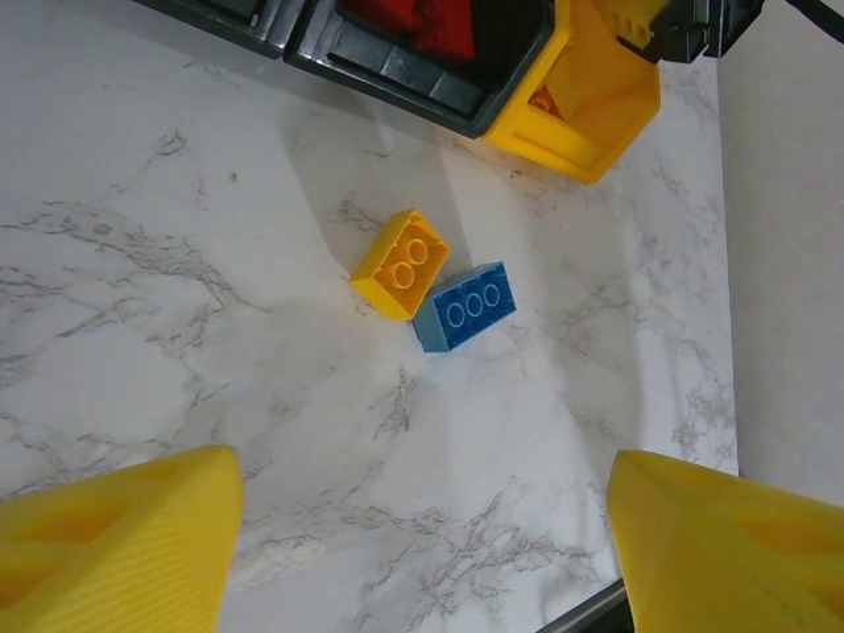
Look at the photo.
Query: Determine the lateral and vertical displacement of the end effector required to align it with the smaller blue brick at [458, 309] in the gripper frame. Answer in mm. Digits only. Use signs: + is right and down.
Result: [+17, +64]
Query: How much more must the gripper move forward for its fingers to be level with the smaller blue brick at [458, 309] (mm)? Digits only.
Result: 179
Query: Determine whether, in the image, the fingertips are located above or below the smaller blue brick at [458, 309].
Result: below
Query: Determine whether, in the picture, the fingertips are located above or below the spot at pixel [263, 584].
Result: above
